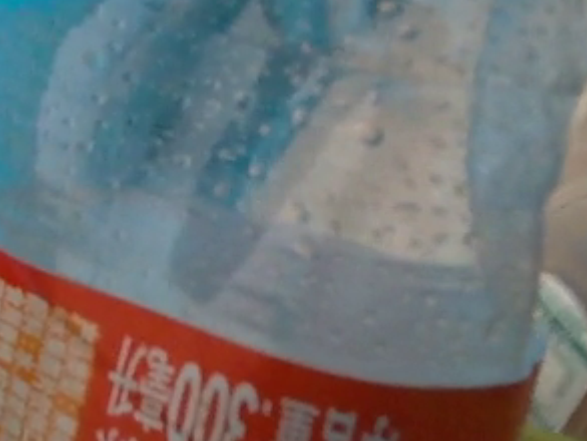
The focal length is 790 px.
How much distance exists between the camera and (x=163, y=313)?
53 millimetres

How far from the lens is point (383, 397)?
54 mm

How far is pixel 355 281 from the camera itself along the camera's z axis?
0.058 meters

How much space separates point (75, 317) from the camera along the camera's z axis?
5.4 cm

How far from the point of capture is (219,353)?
0.173 feet

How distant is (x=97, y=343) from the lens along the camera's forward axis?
5.4cm

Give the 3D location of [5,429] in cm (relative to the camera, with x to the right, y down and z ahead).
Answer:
(-2.1, 1.6, 5.7)

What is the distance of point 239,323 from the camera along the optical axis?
0.054m

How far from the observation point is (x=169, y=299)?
0.054m

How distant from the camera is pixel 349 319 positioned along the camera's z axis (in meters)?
0.057
